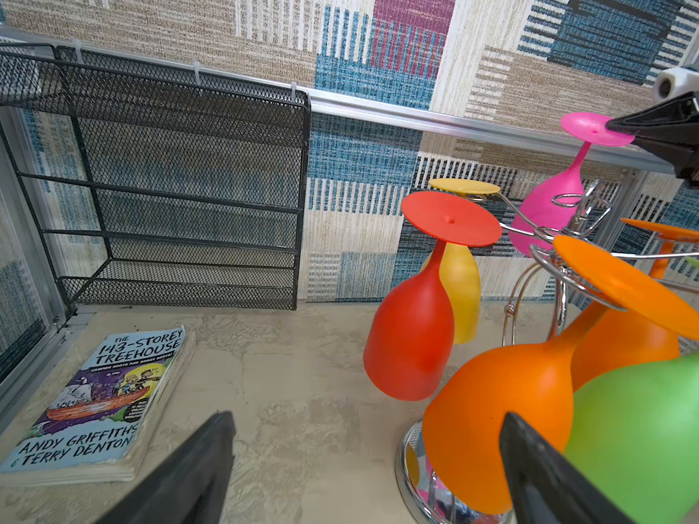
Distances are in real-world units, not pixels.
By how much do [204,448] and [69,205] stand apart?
59.8cm

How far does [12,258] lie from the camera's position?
1.500 feet

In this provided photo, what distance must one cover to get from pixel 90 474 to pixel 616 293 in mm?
479

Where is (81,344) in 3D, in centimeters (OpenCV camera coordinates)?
(-41.3, 11.9, 50.0)

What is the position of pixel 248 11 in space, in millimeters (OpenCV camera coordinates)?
(-137, -322, 419)

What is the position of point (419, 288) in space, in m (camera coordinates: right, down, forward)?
(0.061, 0.021, 0.263)

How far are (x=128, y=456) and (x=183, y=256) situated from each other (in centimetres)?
31.1

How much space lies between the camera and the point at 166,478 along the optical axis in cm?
6.8

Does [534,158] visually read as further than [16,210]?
Yes

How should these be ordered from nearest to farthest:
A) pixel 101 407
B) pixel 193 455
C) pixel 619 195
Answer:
pixel 193 455
pixel 101 407
pixel 619 195

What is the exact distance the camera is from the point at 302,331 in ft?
1.899

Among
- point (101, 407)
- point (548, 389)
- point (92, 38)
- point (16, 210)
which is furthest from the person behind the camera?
point (16, 210)

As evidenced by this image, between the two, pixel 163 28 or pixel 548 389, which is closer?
pixel 548 389

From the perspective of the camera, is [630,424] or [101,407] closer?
[630,424]

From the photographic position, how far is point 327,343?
0.563m

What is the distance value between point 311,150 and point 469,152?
0.318 meters

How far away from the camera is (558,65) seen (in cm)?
54.5

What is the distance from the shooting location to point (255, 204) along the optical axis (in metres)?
0.491

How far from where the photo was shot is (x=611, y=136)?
316mm

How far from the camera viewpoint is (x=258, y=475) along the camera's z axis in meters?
0.369

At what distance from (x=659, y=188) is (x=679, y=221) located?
0.081 metres

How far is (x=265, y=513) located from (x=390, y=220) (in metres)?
0.483

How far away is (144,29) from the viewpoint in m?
0.412
